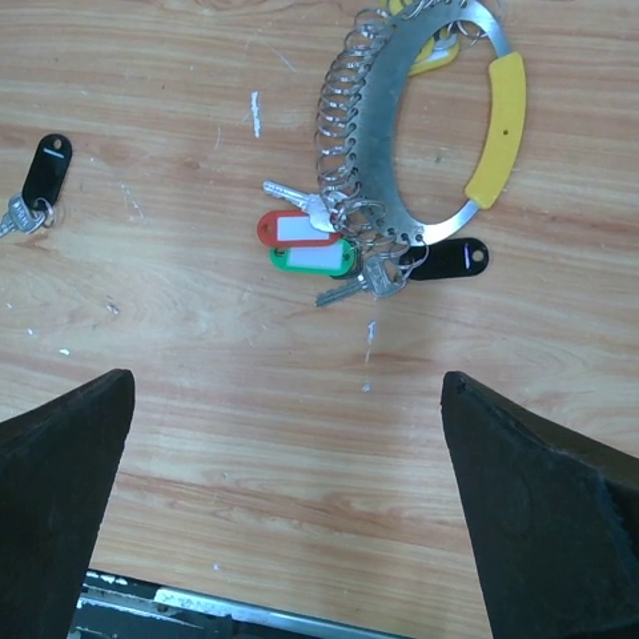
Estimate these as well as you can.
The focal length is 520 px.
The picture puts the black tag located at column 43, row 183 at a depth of 31.7cm.
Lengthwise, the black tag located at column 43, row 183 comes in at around 4.8cm.
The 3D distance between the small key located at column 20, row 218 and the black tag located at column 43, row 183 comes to 2.7cm.
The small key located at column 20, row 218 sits 32.1cm from the camera.
